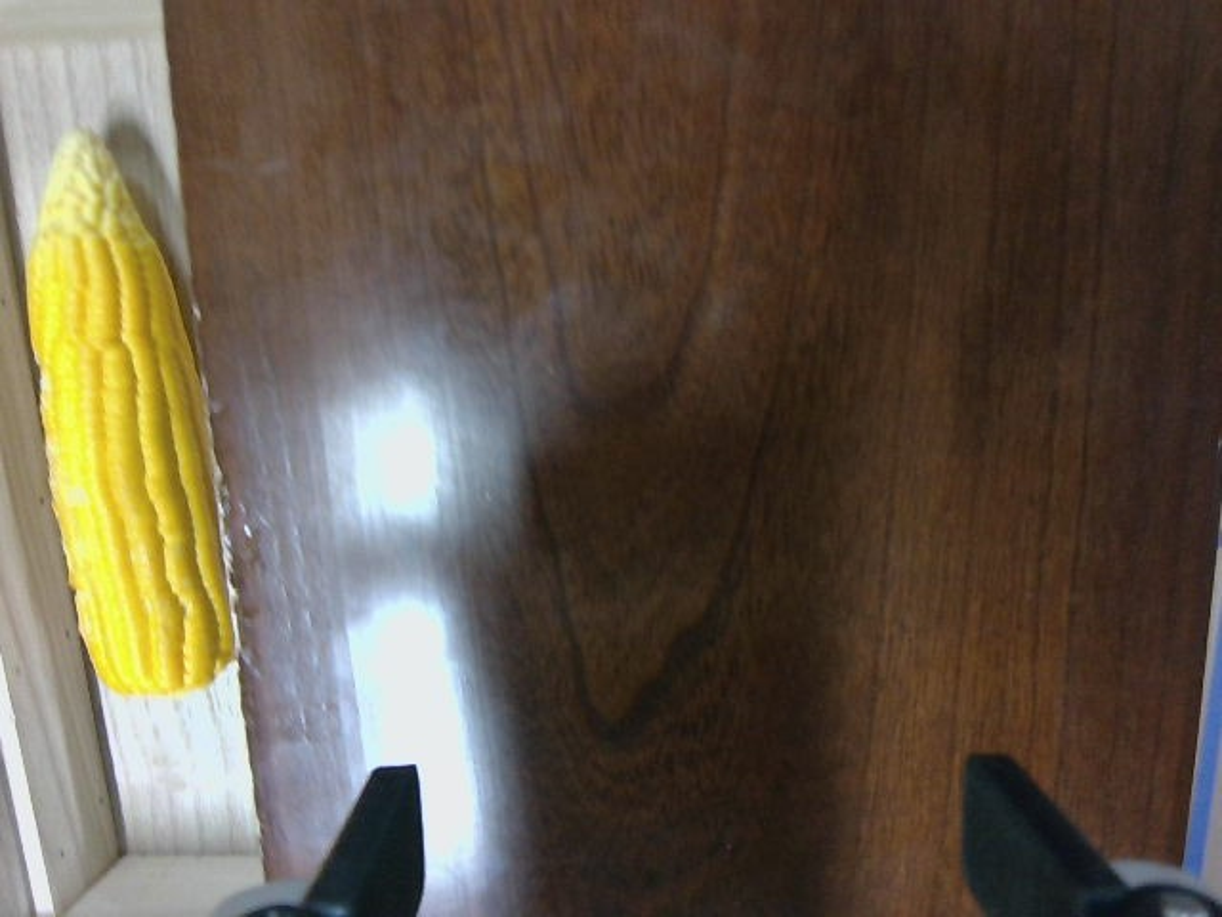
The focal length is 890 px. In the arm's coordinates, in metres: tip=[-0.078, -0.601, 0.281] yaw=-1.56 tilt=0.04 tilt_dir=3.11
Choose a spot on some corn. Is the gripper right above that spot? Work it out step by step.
Corn: at (121, 392)
Where the gripper would land: (665, 638)
Offset right in the image ≈ -0.162 m
Offset up in the image ≈ 0.065 m
Image right, in the arm's axes = (cos(yaw), sin(yaw)) = (cos(-1.56), sin(-1.56)) = (0.011, -1.000)
Image up, in the arm's axes = (-sin(yaw), cos(yaw)) = (1.000, 0.011)
Move = offset right × image right + offset up × image up = -0.162 × (0.011, -1.000) + 0.065 × (1.000, 0.011) = (0.063, 0.163) m
New position = tip + move = (-0.078, -0.601) + (0.063, 0.163) = (-0.015, -0.438) m
Distance to move = √(0.063² + 0.163²) = 0.175 m
Lined up (within 0.02 m)? 0.175 ≥ 0.02, so no
